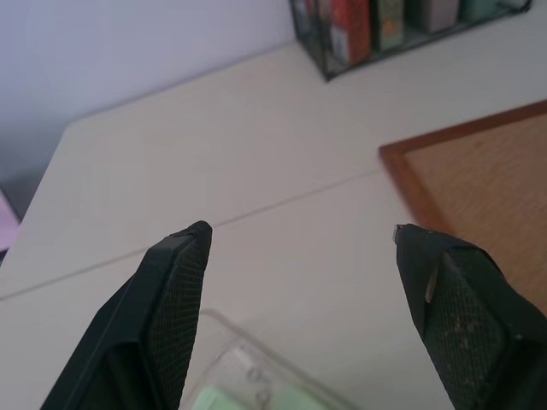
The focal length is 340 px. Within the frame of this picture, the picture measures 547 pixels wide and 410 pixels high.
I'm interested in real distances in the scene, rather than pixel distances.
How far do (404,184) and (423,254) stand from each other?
0.236 meters

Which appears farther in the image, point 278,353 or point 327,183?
point 327,183

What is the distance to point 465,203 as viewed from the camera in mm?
271

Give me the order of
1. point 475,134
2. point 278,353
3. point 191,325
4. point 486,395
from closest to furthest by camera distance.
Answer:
1. point 486,395
2. point 191,325
3. point 278,353
4. point 475,134

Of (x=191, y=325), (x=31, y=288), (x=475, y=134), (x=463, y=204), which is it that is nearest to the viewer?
(x=191, y=325)

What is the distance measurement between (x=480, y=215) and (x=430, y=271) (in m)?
0.221

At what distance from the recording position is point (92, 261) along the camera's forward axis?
0.367m

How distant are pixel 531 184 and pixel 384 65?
0.906 feet

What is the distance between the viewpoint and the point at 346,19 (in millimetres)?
446

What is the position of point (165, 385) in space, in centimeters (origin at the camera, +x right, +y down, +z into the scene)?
(-2.1, 3.5, 6.5)

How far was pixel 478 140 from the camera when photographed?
314 mm

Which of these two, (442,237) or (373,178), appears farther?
(373,178)

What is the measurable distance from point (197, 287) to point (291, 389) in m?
0.168

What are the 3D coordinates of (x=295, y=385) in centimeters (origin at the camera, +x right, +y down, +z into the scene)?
(1.4, 11.9, 22.2)

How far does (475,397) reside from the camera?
0.063 metres

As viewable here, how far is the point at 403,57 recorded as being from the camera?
1.531ft

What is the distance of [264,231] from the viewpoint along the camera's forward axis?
0.324 m

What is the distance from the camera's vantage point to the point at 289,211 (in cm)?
33.1

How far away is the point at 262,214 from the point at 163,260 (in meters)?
0.266

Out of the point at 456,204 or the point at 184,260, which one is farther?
the point at 456,204

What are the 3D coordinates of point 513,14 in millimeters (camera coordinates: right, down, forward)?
(336, -272, 465)

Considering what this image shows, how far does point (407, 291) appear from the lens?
95 millimetres

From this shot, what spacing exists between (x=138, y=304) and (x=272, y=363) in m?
0.201
